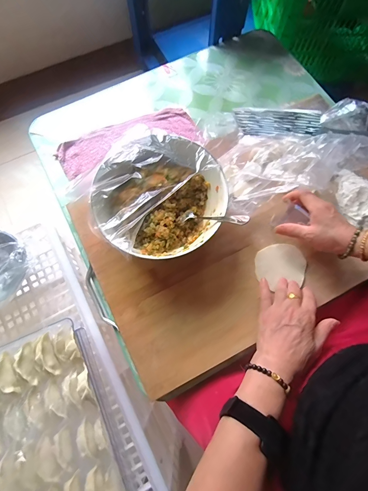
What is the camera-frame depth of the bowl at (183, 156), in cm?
43.6
